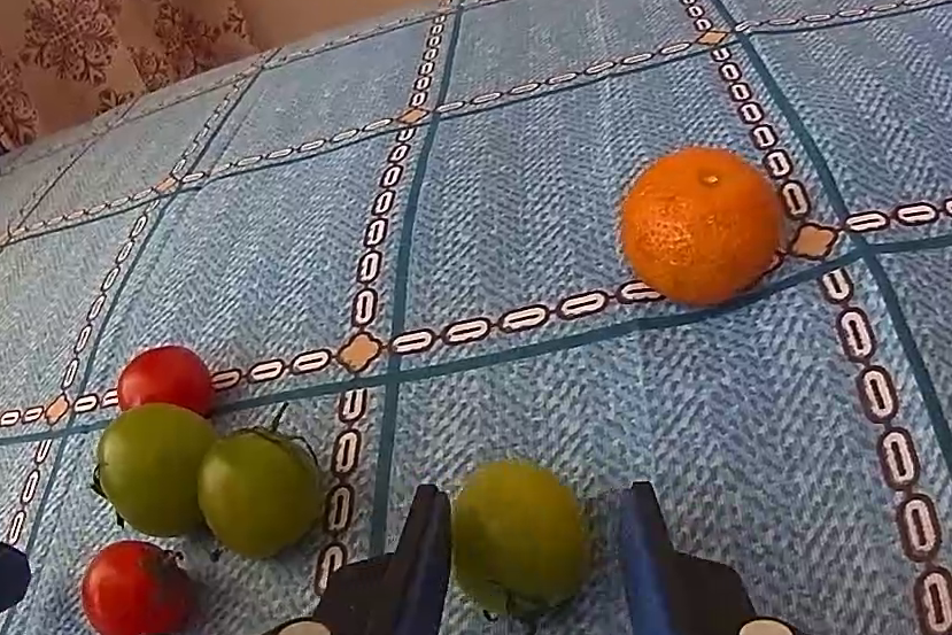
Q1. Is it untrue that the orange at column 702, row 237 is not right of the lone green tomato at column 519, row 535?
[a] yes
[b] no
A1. a

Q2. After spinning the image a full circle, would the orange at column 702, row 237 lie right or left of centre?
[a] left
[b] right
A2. b

